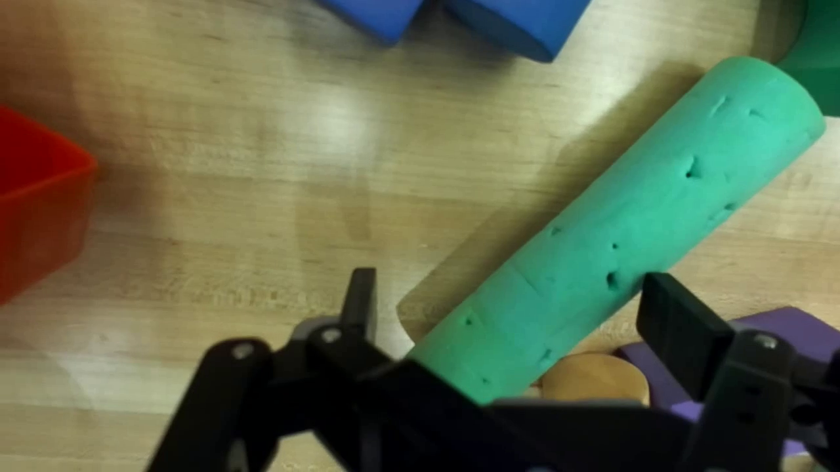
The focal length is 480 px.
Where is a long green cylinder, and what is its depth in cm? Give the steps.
Position in the image: (742, 125)
Opposite edges: (582, 194), (649, 271)
Apparent size = sqrt((649 - 582)^2 + (271 - 194)^2) = 102 px
True size ≈ 3.1 cm
Distance = focal length * true size / apparent size = 480 * 3.1 / 102 = 14.6 cm
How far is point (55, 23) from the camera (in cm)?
15.2
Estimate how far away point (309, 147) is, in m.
0.168
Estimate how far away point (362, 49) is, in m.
0.159
